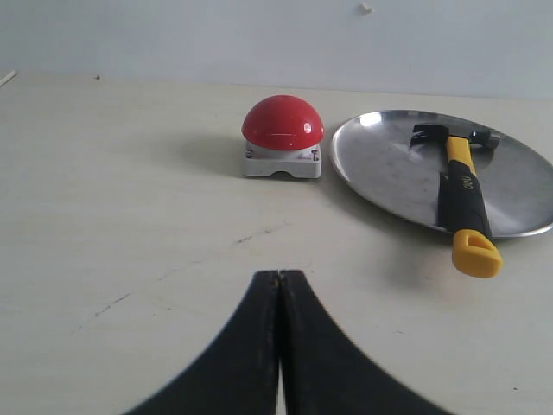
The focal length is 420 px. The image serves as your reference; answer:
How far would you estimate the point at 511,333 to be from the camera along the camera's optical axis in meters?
0.315

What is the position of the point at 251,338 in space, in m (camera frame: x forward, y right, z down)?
(0.081, -0.005, 0.029)

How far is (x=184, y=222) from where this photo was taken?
15.47 inches

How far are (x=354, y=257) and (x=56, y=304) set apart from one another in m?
0.236

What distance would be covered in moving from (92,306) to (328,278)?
7.09 inches

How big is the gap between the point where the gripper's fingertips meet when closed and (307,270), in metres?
0.238

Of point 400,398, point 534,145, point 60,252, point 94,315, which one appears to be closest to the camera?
point 400,398

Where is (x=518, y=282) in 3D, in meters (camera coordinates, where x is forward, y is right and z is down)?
(0.358, 0.202, 0.078)

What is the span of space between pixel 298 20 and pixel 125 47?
0.860 feet

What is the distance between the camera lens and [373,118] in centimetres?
58.4

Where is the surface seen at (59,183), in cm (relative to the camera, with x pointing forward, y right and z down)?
(43.1, -21.7, -0.5)

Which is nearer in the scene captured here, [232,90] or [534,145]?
[534,145]

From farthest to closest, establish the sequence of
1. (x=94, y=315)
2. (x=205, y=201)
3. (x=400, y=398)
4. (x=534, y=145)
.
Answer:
(x=534, y=145), (x=205, y=201), (x=94, y=315), (x=400, y=398)

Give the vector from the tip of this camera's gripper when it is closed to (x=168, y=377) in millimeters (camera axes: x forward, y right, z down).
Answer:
(151, -69, 88)

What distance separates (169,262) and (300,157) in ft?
0.576

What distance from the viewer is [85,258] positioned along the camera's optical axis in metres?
0.349

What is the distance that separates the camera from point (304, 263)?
0.360 metres

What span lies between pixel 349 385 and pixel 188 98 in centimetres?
59.9

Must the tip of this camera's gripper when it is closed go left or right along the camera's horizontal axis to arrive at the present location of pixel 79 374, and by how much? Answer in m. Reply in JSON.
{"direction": "left", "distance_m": 0.124}

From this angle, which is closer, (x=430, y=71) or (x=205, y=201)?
(x=205, y=201)

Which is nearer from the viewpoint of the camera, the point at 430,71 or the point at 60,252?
the point at 60,252

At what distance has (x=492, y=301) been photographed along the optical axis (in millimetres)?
339

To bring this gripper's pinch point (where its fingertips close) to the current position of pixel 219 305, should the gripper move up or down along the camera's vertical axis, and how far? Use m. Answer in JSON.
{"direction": "down", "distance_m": 0.056}

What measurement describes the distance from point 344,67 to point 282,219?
0.362 meters

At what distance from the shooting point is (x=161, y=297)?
1.053 ft

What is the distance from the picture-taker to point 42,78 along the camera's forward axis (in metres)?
0.644

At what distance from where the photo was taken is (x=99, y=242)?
0.366 m
